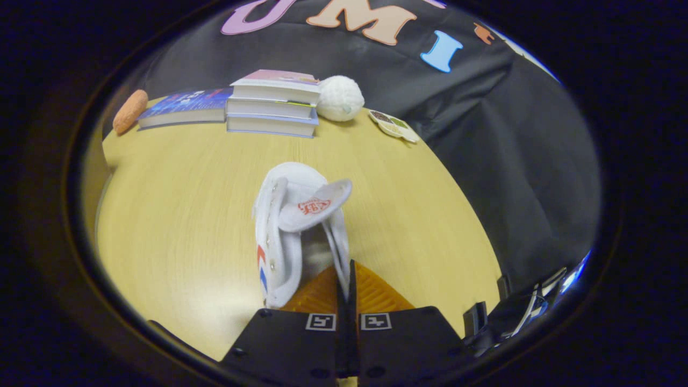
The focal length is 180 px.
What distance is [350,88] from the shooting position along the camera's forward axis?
31.9cm

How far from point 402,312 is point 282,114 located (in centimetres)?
33.9

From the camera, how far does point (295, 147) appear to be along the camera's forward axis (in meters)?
0.282

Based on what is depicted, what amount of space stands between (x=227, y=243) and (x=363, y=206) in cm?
18.2

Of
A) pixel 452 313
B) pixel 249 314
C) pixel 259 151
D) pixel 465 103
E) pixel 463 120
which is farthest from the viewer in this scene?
pixel 463 120

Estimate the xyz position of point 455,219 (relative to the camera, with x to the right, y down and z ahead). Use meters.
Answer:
(0.221, 0.044, 0.315)

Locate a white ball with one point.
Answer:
(340, 98)

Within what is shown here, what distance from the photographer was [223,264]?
0.426ft

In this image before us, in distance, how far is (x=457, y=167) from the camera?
2.599ft

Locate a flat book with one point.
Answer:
[183, 107]

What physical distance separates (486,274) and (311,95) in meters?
0.515

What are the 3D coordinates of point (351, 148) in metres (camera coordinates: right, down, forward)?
(0.007, -0.121, 0.341)

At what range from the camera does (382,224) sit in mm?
237

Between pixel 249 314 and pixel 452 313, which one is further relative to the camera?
pixel 452 313

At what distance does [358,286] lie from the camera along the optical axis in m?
0.107

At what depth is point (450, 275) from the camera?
21.4 centimetres

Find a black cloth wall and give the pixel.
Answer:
[510, 160]

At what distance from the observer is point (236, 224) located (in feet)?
0.533

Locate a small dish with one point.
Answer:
(395,126)

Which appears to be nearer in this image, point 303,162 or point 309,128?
point 303,162

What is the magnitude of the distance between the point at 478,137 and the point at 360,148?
0.730m
